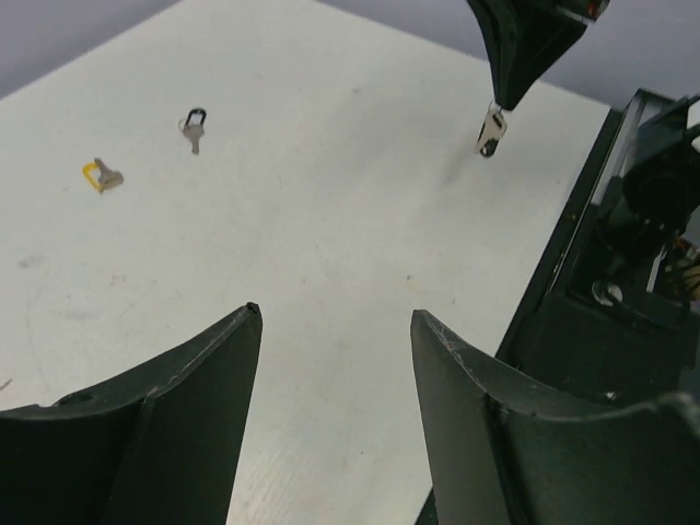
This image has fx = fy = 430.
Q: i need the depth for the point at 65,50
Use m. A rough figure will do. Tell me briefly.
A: In this image, the depth of the point at 65,50 is roughly 0.62 m.
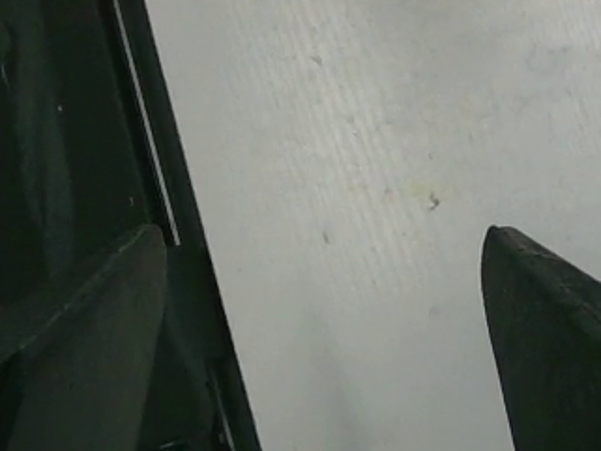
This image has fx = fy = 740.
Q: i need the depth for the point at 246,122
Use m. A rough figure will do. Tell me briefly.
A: In this image, the depth of the point at 246,122 is roughly 0.34 m.
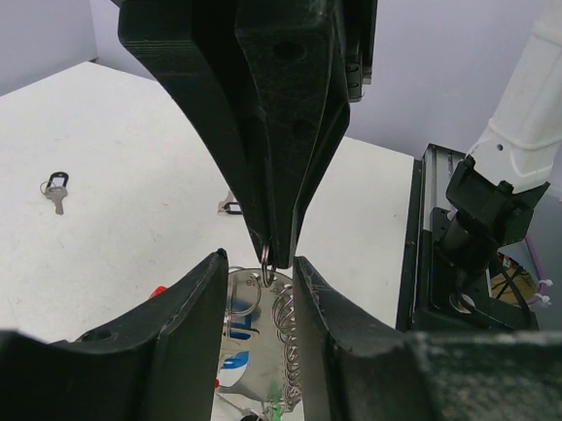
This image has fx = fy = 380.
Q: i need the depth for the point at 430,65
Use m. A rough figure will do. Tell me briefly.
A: In this image, the depth of the point at 430,65 is roughly 0.66 m.
